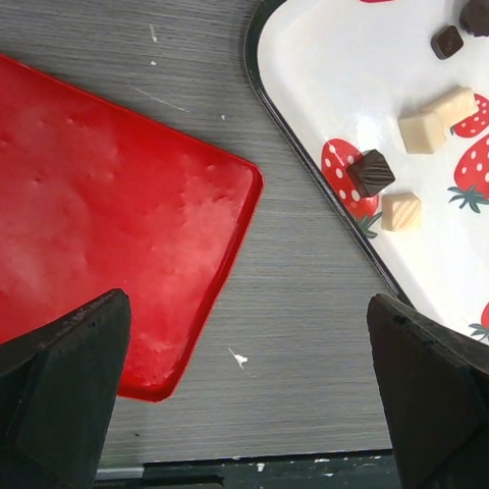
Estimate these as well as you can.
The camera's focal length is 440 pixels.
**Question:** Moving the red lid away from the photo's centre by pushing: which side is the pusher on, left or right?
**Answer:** right

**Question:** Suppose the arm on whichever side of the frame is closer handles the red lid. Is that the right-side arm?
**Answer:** no

